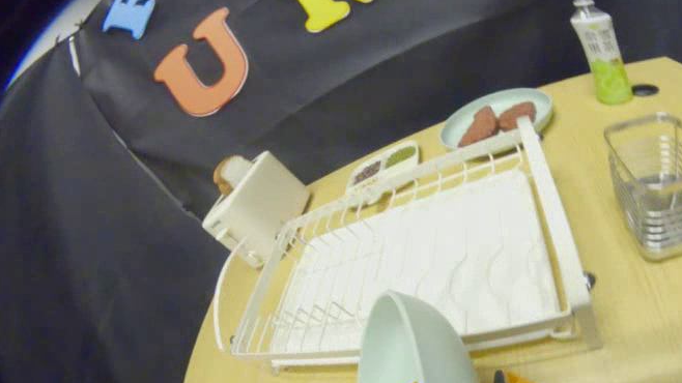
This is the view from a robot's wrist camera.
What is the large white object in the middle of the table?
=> It is a white wire dish rack.
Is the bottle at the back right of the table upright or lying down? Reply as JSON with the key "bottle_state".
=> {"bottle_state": "upright"}
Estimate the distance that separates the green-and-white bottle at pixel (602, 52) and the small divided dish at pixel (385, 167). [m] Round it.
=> approx. 0.45 m
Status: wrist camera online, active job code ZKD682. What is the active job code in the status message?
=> The active job code is ZKD682.
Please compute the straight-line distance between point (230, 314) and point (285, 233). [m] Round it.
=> approx. 0.29 m
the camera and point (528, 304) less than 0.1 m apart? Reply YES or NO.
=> NO
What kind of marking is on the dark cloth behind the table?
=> The dark cloth has large colourful letters on it.
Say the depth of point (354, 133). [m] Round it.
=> approx. 0.83 m
